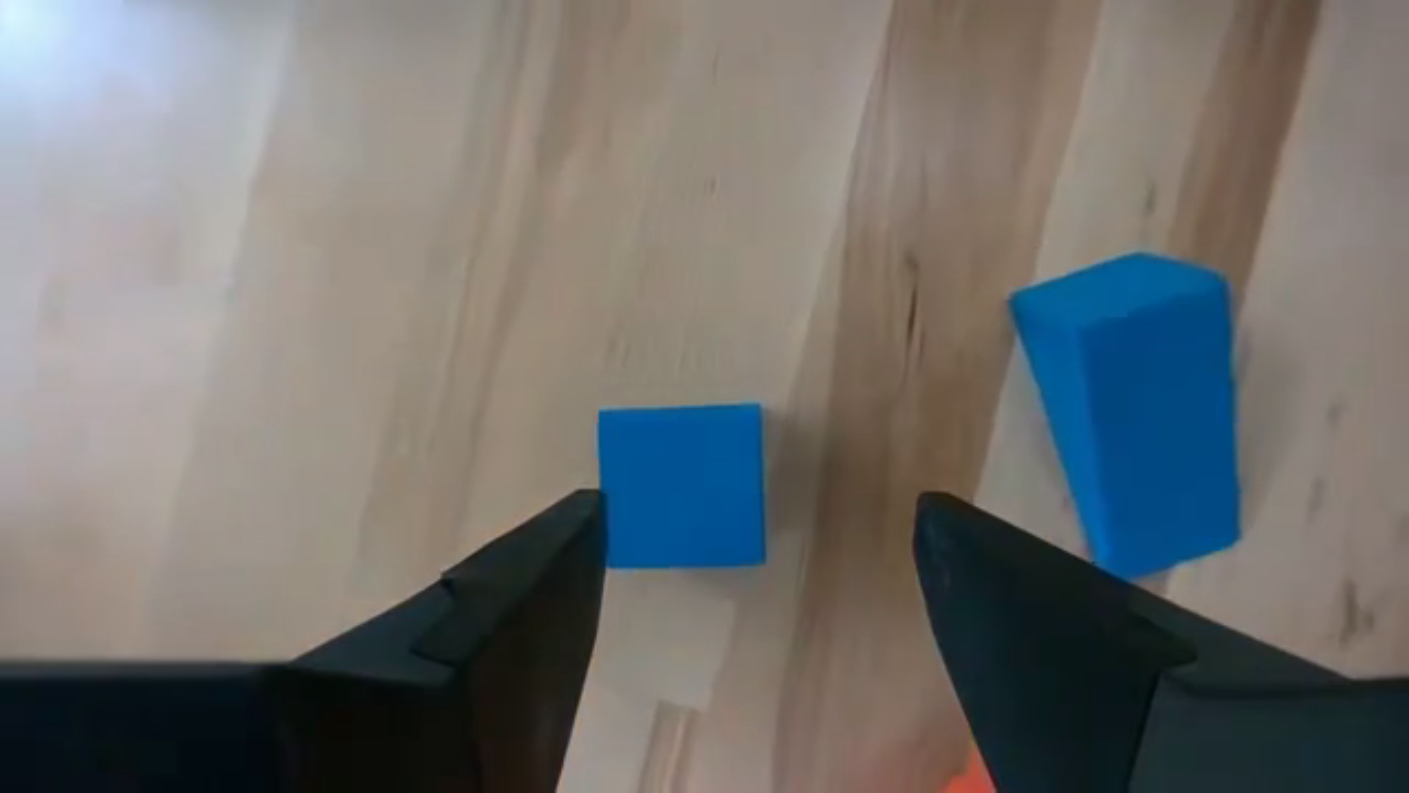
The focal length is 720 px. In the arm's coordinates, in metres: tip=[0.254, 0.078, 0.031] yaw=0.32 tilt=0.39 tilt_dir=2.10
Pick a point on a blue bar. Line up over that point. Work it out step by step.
Blue bar: at (1130, 408)
Where the gripper would land: (775, 496)
Gap right in the image ≈ 0.069 m
Gap up in the image ≈ 0.018 m
Image right, in the arm's axes = (cos(yaw), sin(yaw)) = (cos(0.32), sin(0.32)) = (0.949, 0.315)
Image up, in the arm's axes = (-sin(yaw), cos(yaw)) = (-0.315, 0.949)
Move = gap right × image right + gap up × image up = 0.069 × (0.949, 0.315) + 0.018 × (-0.315, 0.949) = (0.060, 0.039) m
Goal = tip + move = (0.254, 0.078) + (0.060, 0.039) = (0.314, 0.117) m
Distance to move = √(0.060² + 0.039²) = 0.072 m
Lined up already (within 0.02 m)? 0.072 ≥ 0.02, so no
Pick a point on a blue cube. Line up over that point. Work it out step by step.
Blue cube: at (685, 485)
Where the gripper would land: (775, 496)
Gap right in the image ≈ -0.016 m
Gap up in the image ≈ 0.004 m
Image right, in the arm's axes = (cos(yaw), sin(yaw)) = (cos(0.32), sin(0.32)) = (0.949, 0.315)
Image up, in the arm's axes = (-sin(yaw), cos(yaw)) = (-0.315, 0.949)
Move = gap right × image right + gap up × image up = -0.016 × (0.949, 0.315) + 0.004 × (-0.315, 0.949) = (-0.016, -0.001) m
Goal = tip + move = (0.254, 0.078) + (-0.016, -0.001) = (0.238, 0.077) m
Distance to move = √((-0.016)² + (-0.001)²) = 0.016 m
Lined up already (within 0.02 m)? 0.016 < 0.02, so yes
